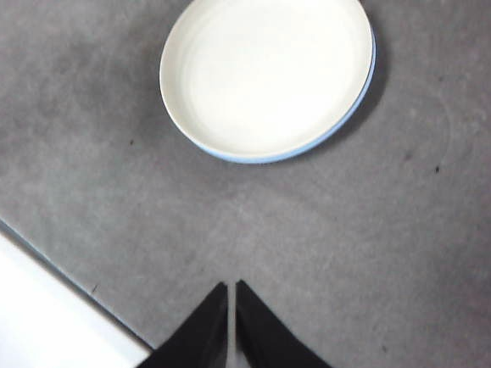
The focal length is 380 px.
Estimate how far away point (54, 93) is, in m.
0.48
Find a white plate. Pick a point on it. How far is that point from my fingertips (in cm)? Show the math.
Where the fingertips would meet: pixel (232, 294), depth ≈ 12.3 cm
White plate: pixel (263, 76), depth ≈ 38.5 cm
Ahead = object depth − fingertip depth = 38.5 − 12.3 = 26.2 cm
Right of the fingertips ≈ 3.3 cm
Down from the fingertips ≈ -15.6 cm
Total distance = √(ahead² + right² + down²) = √(26.2² + 3.3² + (-15.6)²) = 30.7 cm
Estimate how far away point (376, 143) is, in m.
0.34
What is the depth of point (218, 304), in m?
0.10
